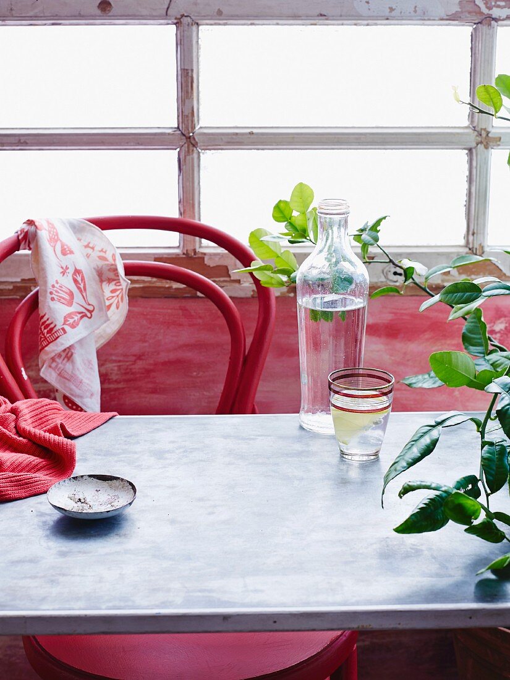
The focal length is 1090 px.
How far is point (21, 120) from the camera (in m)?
1.923
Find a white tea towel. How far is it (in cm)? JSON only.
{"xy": [75, 303], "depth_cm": 162.9}
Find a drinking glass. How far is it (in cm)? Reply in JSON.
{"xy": [360, 410], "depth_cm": 123.9}
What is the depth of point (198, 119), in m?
1.893
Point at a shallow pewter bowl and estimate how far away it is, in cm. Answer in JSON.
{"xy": [92, 496], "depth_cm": 115.8}
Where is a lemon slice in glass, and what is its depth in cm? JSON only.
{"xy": [353, 423], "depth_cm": 125.0}
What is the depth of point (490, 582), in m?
1.016
